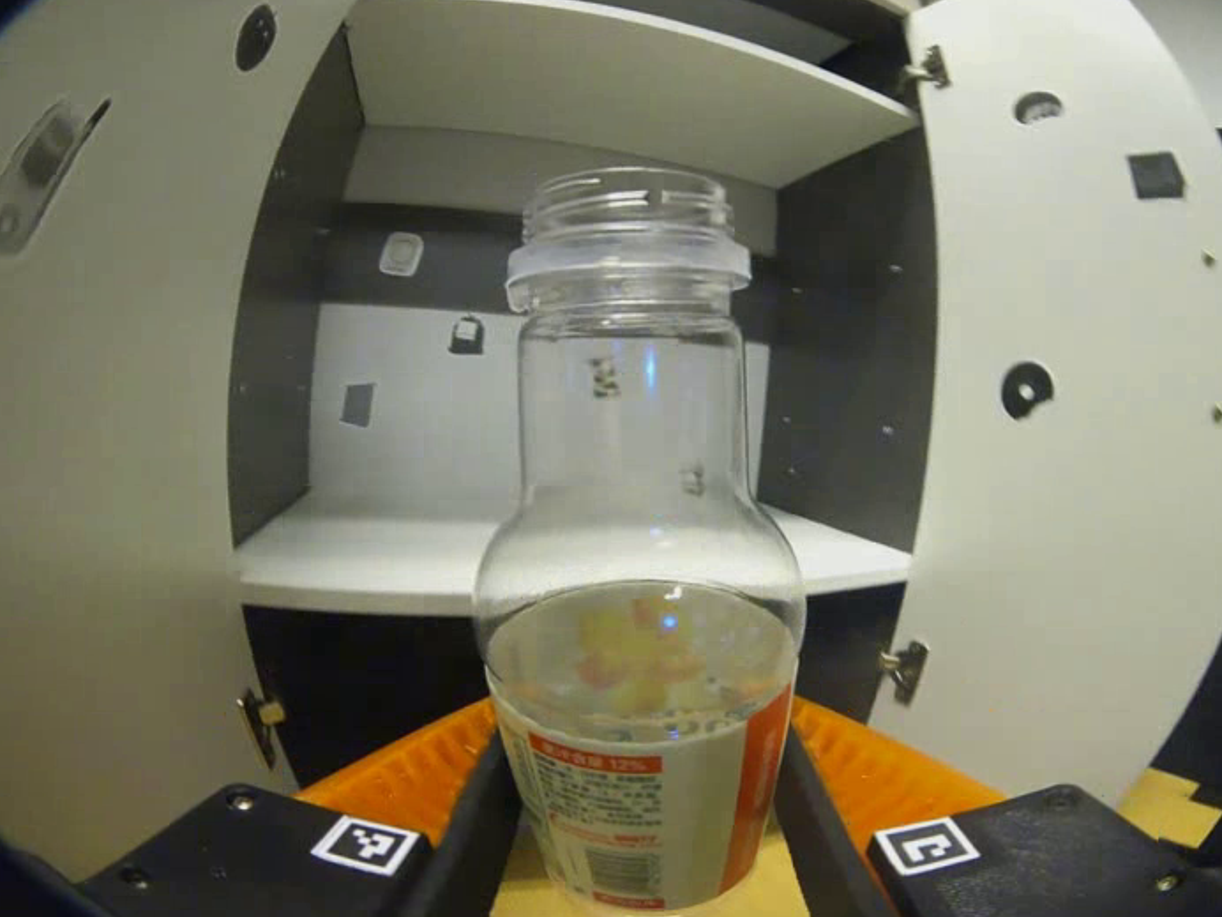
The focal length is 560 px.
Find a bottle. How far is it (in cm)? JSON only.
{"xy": [638, 573], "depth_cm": 8.7}
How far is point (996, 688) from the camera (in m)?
0.288
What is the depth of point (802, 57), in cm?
49.3
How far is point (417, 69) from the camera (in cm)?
35.1
